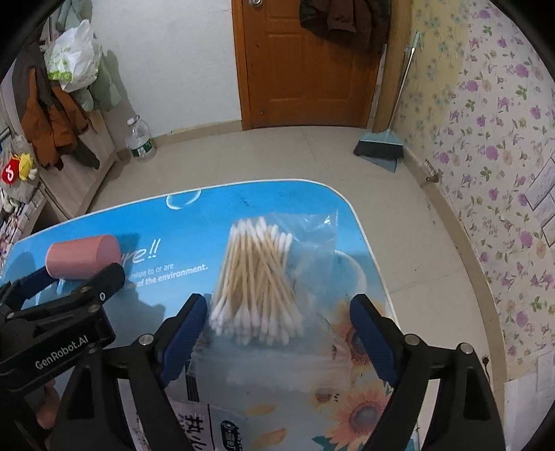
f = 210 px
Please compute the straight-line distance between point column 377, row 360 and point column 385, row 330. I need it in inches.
0.5
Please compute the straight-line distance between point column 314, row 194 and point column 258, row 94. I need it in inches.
49.9
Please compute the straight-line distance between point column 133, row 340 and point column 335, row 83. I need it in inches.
59.1
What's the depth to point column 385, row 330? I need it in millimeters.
72
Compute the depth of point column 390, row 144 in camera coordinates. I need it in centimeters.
100.4
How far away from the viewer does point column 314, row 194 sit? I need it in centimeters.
17.4
